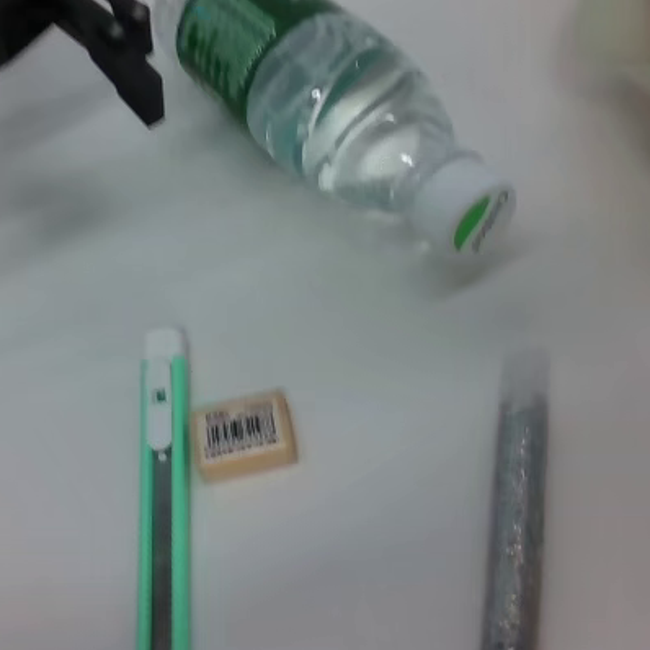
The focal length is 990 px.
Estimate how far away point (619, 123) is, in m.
0.375
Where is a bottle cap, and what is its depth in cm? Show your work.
Position in the image: (463, 208)
Endpoints: (430, 241), (496, 175)
Apparent size = √((496 − 430)² + (241 − 175)²) = 93 px
True size ≈ 2.9 cm
Depth = focal length × true size ÷ apparent size = 990 × 2.9 ÷ 93 = 30.9 cm
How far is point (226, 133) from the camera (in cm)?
41.8
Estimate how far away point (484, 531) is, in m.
0.292
